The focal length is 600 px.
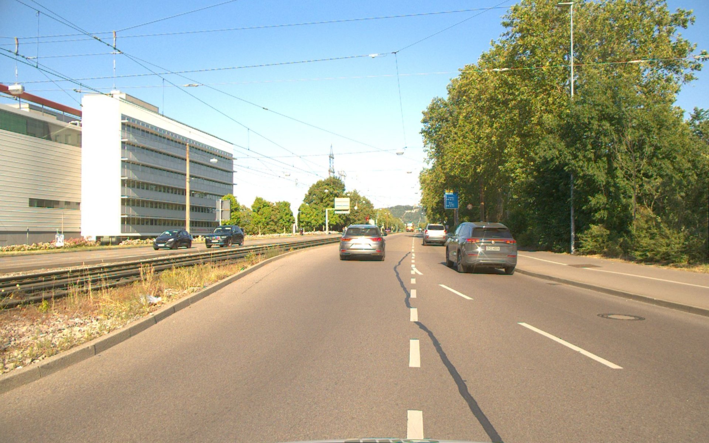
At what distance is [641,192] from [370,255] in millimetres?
10463

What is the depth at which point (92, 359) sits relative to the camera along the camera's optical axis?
21.3 ft

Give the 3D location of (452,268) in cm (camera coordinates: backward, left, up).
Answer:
(-2118, -329, -172)

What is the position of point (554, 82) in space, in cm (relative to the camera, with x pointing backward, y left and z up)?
(-3028, -986, 657)

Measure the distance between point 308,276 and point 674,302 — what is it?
9.17 m

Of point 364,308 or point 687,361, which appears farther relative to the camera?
point 364,308

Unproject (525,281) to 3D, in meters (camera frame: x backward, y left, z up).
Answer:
(-16.77, -4.64, -1.72)

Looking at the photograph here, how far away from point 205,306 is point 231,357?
4133 millimetres

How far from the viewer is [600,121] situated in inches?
978

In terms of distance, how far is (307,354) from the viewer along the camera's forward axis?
6939mm

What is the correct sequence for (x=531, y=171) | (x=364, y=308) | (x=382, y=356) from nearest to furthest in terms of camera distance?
(x=382, y=356)
(x=364, y=308)
(x=531, y=171)

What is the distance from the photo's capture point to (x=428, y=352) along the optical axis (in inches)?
281

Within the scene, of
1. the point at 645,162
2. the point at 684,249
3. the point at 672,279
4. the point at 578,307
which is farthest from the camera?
the point at 645,162

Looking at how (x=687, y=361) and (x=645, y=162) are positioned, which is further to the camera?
(x=645, y=162)

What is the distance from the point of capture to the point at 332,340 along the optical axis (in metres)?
7.82

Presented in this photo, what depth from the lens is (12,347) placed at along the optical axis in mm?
6521

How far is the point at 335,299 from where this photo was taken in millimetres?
11869

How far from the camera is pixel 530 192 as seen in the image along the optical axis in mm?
35278

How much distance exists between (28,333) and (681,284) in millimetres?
13699

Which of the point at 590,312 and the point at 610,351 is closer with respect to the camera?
the point at 610,351

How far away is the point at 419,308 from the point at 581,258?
1570 cm

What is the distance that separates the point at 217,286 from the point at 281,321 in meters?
4.02

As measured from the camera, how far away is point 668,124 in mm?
26772
